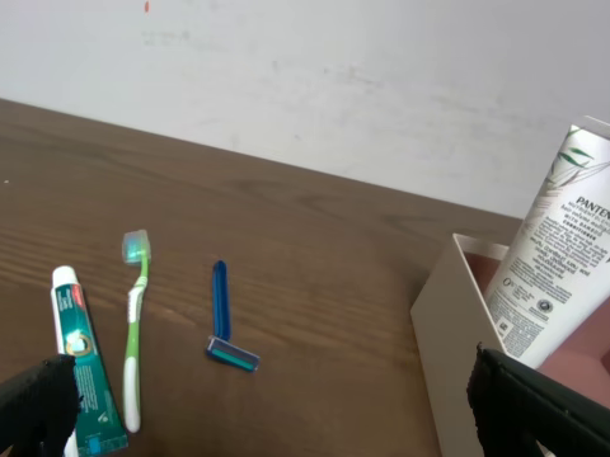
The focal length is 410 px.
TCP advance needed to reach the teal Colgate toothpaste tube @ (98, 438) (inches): 3
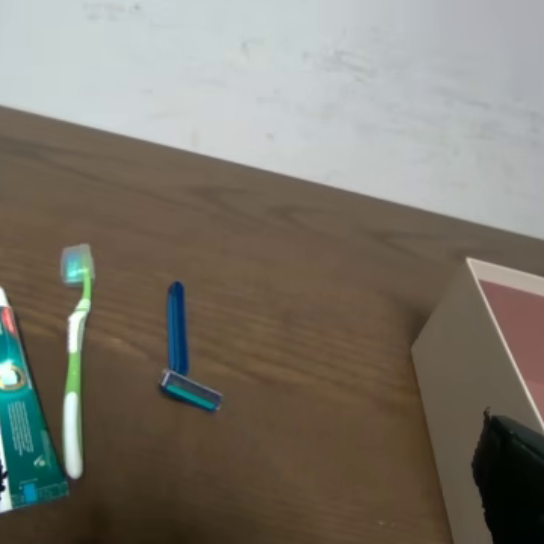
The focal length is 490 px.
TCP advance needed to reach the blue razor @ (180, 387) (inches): 7
